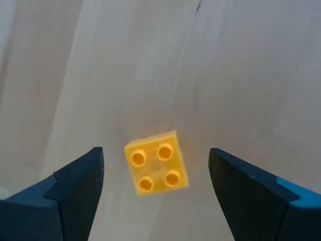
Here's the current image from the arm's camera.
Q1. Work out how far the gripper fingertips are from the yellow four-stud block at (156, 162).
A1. 1.5 centimetres

